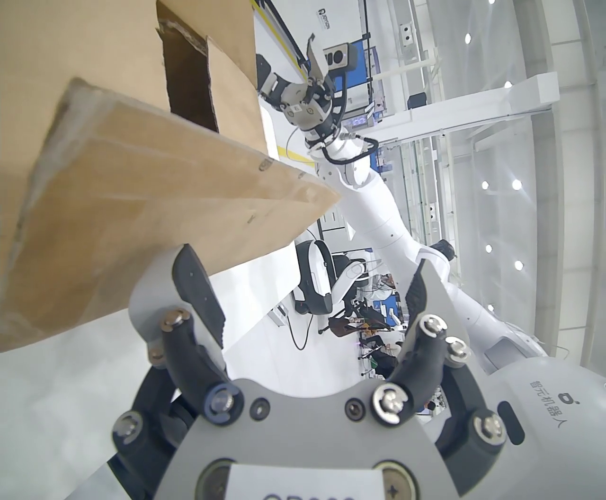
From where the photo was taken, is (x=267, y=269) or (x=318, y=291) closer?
(x=267, y=269)

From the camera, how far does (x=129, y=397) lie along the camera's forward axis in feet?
0.851

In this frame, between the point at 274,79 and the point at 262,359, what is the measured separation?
1.784m

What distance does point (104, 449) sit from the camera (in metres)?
0.224

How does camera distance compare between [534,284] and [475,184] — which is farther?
[475,184]

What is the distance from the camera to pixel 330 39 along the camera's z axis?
9.795 ft

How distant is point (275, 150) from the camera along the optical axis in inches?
30.51

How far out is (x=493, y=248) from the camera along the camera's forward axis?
6973 mm

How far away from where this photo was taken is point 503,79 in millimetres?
5639

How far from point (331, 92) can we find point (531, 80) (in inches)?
299.52

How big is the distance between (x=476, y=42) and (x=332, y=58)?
931.2 centimetres

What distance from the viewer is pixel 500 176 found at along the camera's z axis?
6.571 meters

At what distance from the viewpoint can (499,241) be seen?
22.079 feet

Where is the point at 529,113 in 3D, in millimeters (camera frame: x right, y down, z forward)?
(5480, -3406, 5113)

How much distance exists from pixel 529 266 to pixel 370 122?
5.854 meters

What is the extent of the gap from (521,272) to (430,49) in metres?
7.001

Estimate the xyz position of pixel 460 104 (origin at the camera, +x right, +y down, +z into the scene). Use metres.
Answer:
(3.963, -3.819, 5.660)

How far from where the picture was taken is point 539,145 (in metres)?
5.319

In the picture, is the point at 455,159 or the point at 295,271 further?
the point at 455,159

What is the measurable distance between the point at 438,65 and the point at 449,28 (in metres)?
1.065

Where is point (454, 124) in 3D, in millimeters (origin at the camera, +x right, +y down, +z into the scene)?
(3886, -3370, 5833)

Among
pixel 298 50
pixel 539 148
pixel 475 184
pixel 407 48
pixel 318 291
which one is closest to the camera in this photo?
pixel 318 291

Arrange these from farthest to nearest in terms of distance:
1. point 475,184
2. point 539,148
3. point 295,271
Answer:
point 475,184 → point 539,148 → point 295,271
